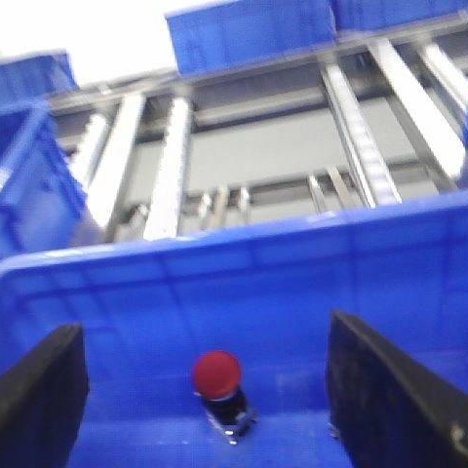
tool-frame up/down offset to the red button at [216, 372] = 6.4 in down
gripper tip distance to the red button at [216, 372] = 10.2 in
